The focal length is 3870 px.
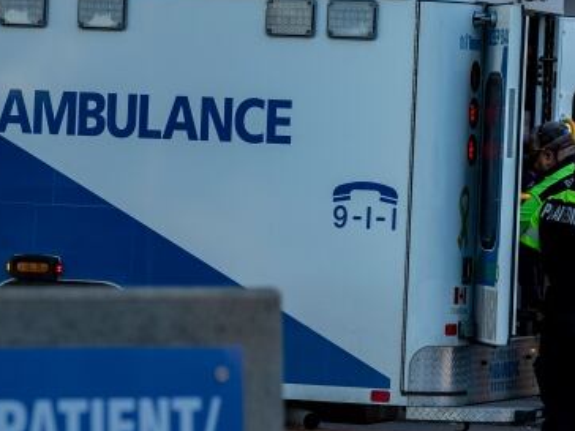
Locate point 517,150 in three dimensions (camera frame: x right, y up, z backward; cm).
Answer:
(111, 31, -1878)

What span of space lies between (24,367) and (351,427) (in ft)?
49.5

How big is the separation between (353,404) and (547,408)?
3.46 ft

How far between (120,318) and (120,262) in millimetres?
10045

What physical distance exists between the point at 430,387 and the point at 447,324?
13.6 inches

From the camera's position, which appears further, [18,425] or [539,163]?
[539,163]

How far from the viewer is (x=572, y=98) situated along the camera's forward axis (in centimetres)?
2082

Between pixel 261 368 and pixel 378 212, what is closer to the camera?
pixel 261 368

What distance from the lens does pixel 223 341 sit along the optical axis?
28.5 feet

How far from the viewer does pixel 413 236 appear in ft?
60.4

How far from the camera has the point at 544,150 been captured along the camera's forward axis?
1894 cm

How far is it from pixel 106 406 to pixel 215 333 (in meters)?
0.32

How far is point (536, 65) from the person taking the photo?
20.5m

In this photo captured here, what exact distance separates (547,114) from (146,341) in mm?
12281

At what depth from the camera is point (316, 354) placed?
18.6 metres

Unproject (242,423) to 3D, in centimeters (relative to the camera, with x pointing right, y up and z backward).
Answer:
(-10, -47, -867)

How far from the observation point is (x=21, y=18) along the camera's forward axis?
18.8 m

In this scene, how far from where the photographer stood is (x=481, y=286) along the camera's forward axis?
1893 cm

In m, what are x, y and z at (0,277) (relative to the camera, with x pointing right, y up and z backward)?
(-1.37, -0.29, -18.56)

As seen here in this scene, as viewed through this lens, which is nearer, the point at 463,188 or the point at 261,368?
the point at 261,368

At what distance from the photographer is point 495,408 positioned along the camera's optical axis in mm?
18958
